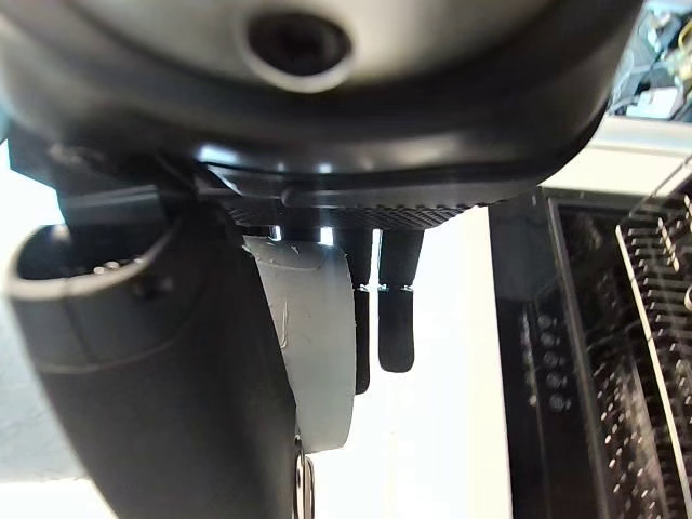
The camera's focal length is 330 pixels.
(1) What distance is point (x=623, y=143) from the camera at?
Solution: 52.6 cm.
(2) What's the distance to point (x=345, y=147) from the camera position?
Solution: 5.0 cm.
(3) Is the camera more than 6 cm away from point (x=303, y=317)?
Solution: Yes.
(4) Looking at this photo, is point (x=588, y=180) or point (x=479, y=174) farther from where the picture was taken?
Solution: Point (x=588, y=180).
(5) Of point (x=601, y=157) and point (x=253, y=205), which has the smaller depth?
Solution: Point (x=253, y=205).
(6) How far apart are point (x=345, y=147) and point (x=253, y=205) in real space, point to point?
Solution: 2.9 cm.
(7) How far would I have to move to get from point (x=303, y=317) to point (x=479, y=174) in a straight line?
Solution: 7.0 cm.
